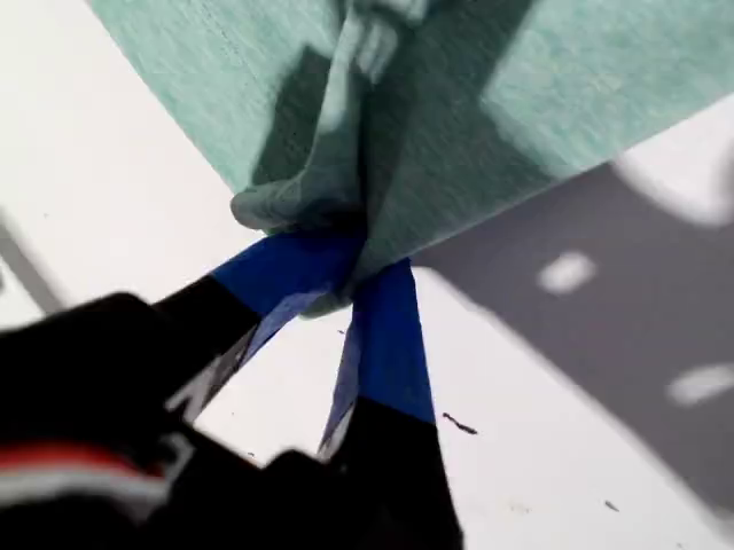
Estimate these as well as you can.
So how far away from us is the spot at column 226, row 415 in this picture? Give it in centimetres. 27.1 centimetres
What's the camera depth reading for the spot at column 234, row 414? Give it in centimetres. 26.6 centimetres
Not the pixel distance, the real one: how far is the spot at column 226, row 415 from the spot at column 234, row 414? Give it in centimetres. 0.7 centimetres
